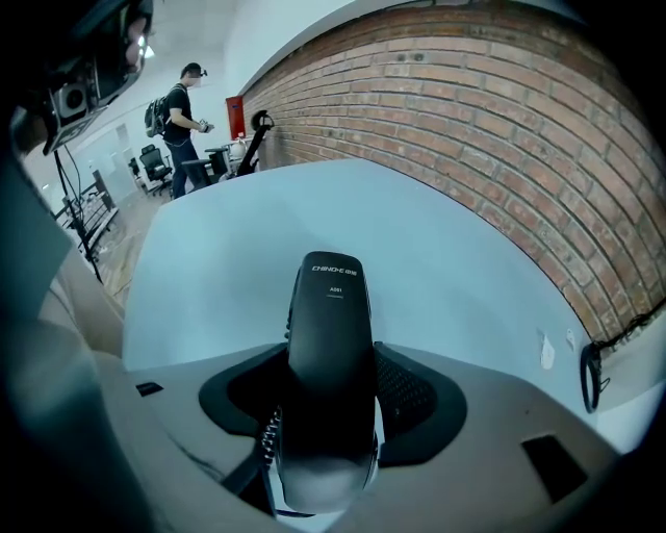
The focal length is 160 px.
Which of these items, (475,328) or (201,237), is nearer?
(475,328)

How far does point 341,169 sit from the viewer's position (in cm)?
49.1

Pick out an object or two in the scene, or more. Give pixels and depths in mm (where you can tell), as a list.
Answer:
- backpack (155,118)
- black telephone handset (331,313): 105 mm

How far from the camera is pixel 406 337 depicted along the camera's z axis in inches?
6.05

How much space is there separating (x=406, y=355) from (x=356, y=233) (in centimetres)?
20.9

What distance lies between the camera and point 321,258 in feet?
0.400

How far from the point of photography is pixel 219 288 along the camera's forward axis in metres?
0.176

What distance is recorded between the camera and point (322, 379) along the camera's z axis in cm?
8.5

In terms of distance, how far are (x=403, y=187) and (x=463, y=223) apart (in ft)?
0.652

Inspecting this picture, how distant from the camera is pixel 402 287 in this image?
7.68 inches

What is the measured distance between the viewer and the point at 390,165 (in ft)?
1.783

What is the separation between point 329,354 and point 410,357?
1.95 inches

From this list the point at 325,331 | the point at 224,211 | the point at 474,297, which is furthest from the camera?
the point at 224,211

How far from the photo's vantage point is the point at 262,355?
0.079 meters

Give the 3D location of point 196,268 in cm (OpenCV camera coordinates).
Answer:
(-20.6, 0.2, 19.3)

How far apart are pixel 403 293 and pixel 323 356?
13.8 cm

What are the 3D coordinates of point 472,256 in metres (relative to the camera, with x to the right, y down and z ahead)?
(0.270, -0.020, 0.245)

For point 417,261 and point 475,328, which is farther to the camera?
point 417,261
